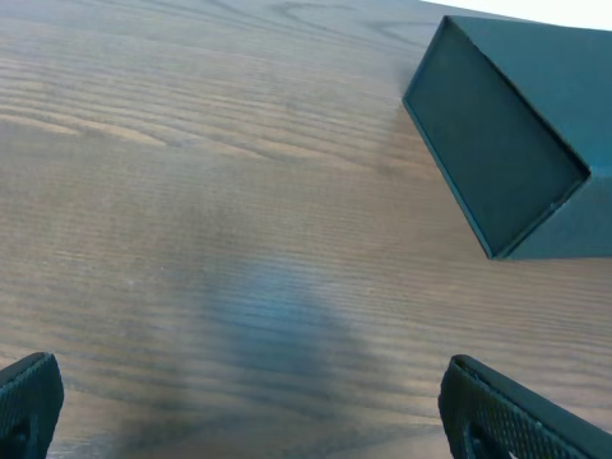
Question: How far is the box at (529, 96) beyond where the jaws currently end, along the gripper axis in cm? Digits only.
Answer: 18.9

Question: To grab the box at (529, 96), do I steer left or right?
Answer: right

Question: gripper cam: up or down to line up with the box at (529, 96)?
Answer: up

